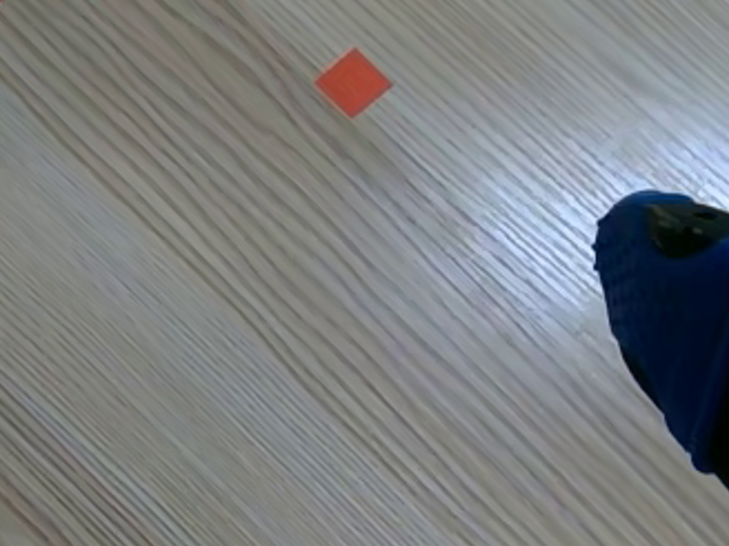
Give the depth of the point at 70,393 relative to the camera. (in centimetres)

Roughly 27.3 centimetres.

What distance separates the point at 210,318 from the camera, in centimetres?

Roughly 28.3 centimetres.

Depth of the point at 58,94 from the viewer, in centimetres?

Roughly 29.1 centimetres.

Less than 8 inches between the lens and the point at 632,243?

Yes.

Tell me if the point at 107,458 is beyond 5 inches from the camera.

Yes.

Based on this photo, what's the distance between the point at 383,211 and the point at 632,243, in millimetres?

Roughly 193 millimetres.

